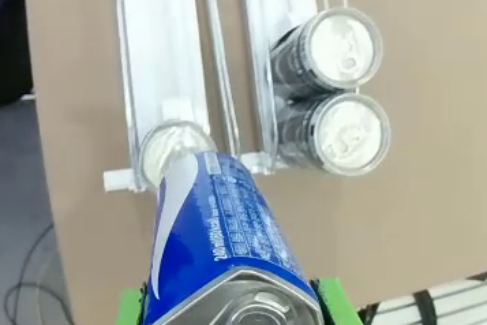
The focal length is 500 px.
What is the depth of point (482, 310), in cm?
64.1
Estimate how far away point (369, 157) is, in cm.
31.9
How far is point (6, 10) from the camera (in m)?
0.896
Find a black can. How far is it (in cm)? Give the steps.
Location: (332, 53)
Edge pixels: (318, 14), (332, 92)
Size in the image = sqrt((332 - 318)**2 + (92 - 14)**2) = 79 px
True size ~ 5.3 cm
Distance from the camera = focal length * true size / size in the image = 500 * 5.3 / 79 = 33.5 cm
